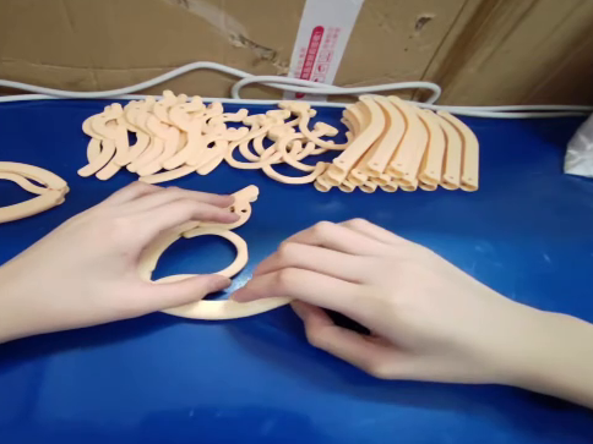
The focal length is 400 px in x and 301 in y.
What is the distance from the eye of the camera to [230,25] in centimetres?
32.2

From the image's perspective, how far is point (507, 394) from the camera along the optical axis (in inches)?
8.81

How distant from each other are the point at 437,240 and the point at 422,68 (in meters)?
0.234

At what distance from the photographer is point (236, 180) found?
29.7 cm

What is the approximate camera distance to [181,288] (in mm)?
198

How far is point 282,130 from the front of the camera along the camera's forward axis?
0.332m

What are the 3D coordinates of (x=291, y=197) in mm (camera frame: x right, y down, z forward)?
(-6, -24, 294)

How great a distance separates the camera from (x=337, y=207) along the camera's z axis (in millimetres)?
303

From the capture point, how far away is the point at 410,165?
309mm

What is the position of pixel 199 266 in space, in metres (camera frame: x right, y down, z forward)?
(-0.060, 0.037, 0.238)

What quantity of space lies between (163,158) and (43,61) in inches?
7.46

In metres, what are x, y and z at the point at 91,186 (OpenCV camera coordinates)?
(-0.148, -0.034, 0.262)

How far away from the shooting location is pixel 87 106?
0.326 m

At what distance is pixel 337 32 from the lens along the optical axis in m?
0.347
